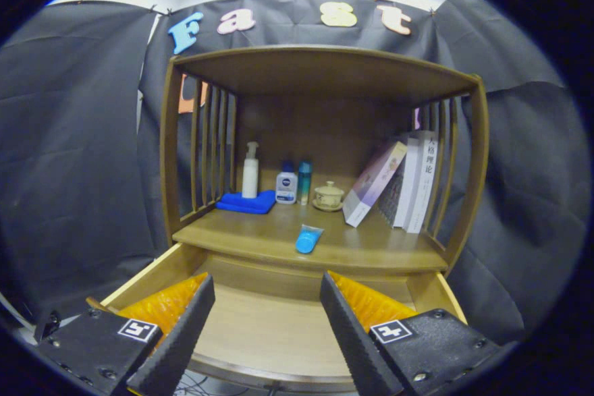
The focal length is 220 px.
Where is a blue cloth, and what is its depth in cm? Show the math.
Location: (250, 206)
Edges: (218, 202), (275, 202)
Size in the image = 275 - 218 = 57 px
Real size ≈ 15.1 cm
Depth = focal length * real size / size in the image = 220 * 15.1 / 57 = 58.3 cm
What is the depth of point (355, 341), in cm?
7.0
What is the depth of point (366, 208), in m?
0.452
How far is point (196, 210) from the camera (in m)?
0.464
